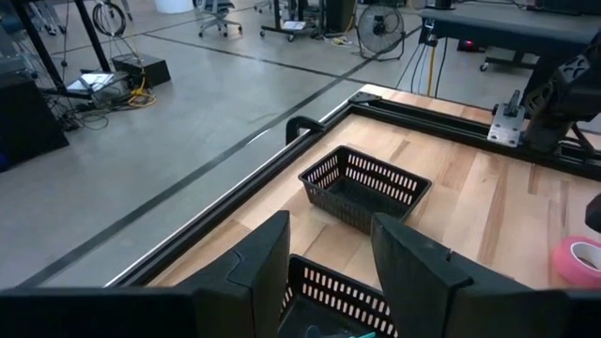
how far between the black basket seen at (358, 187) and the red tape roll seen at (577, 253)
292mm.
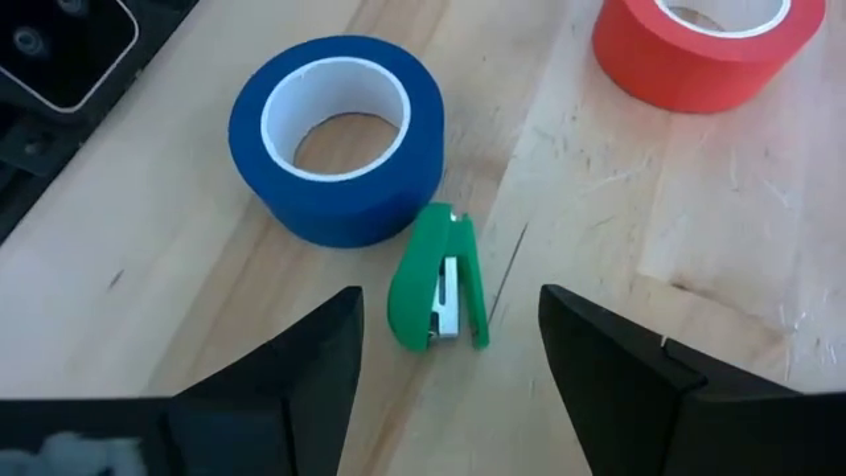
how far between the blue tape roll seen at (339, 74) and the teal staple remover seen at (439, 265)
64mm.
